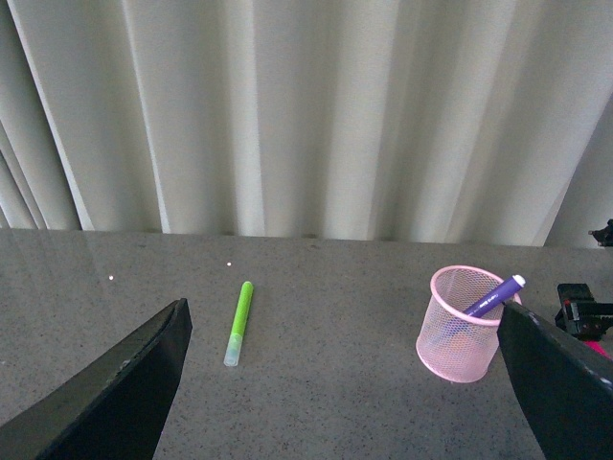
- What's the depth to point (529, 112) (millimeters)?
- 570 millimeters
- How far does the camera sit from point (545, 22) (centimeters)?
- 50.2 centimeters
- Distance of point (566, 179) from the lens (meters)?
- 0.589 meters
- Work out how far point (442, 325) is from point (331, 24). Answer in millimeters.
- 393 millimeters
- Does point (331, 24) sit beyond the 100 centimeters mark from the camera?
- no
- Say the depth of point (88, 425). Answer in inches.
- 2.4 inches
